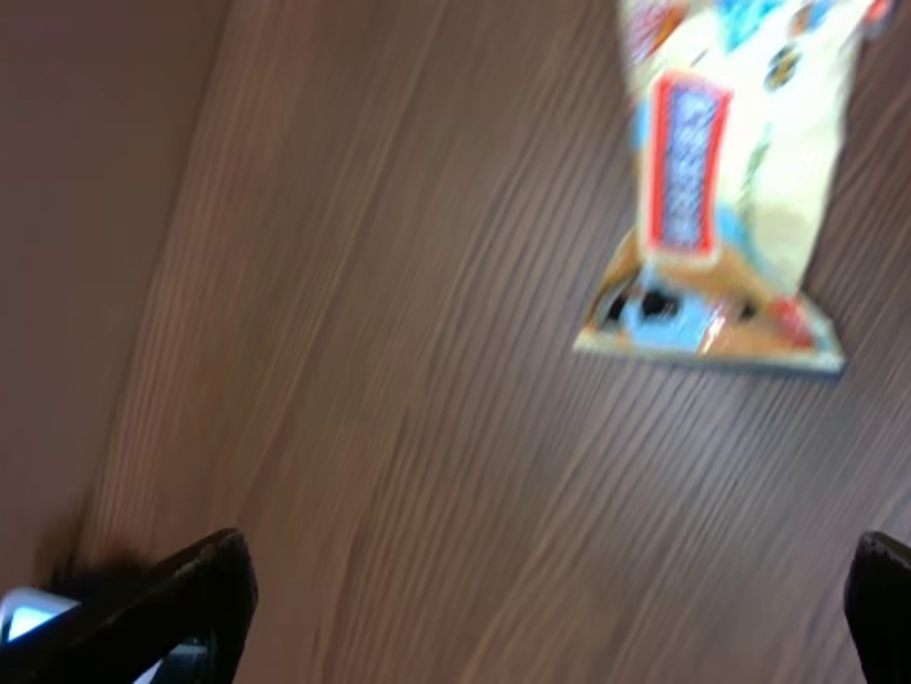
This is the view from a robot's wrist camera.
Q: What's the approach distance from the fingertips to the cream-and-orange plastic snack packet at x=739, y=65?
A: ~29.1 cm
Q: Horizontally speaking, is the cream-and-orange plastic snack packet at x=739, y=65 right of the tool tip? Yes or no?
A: Yes
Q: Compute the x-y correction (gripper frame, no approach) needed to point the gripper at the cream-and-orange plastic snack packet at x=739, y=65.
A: 10.2 cm right, 6.8 cm up
